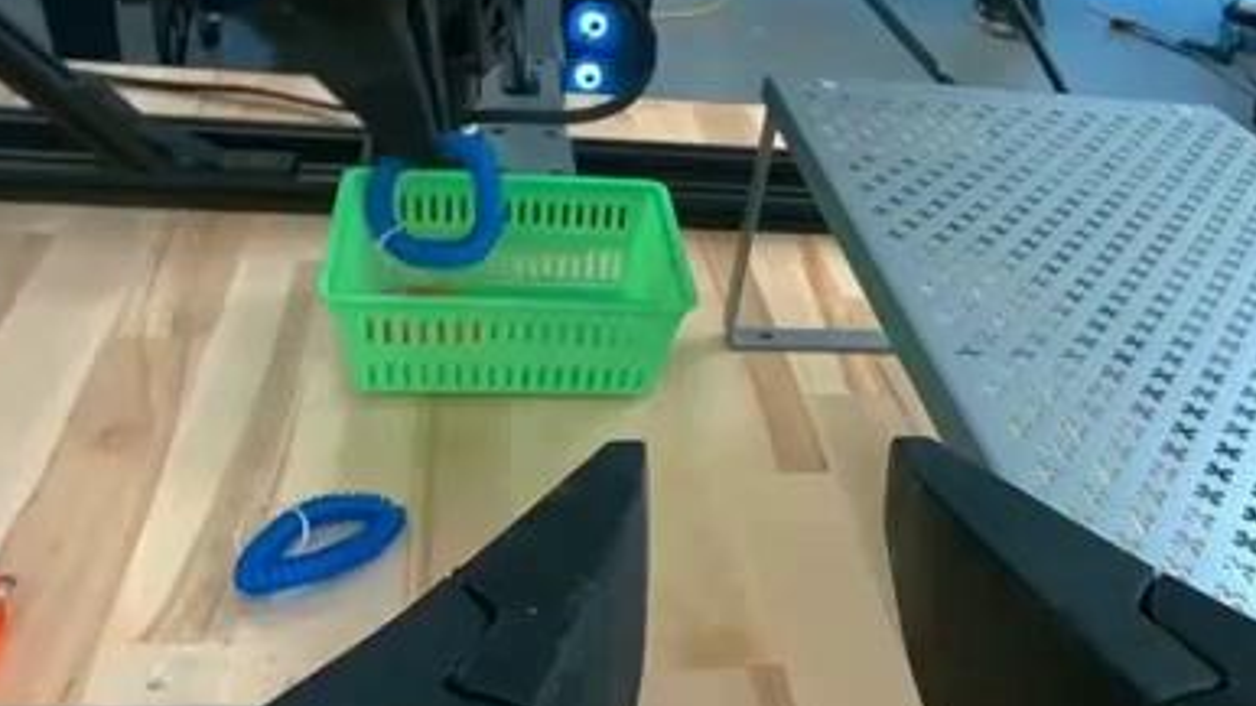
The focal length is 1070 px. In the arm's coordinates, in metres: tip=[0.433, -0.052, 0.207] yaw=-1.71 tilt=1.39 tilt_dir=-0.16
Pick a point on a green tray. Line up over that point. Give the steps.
Green tray: pixel (545, 323)
Going straight down, the gripper lands: below the picture
Error right in the picture ≈ -0.055 m
Error up in the picture ≈ 0.290 m
Picture right, in the arm's axes = (cos(yaw), sin(yaw)) = (cos(-1.71), sin(-1.71)) = (-0.139, -0.990)
Picture up, in the arm's axes = (-sin(yaw), cos(yaw)) = (0.990, -0.139)
Move = error right · picture right + error up · picture up = -0.055 · (-0.139, -0.990) + 0.290 · (0.990, -0.139) = (0.295, 0.014) m
Goal = tip + move = (0.433, -0.052) + (0.295, 0.014) = (0.728, -0.038) m
Length of the move = √(0.295² + 0.014²) = 0.295 m
Lined up to begin with (within 0.02 m)? 0.295 ≥ 0.02, so no
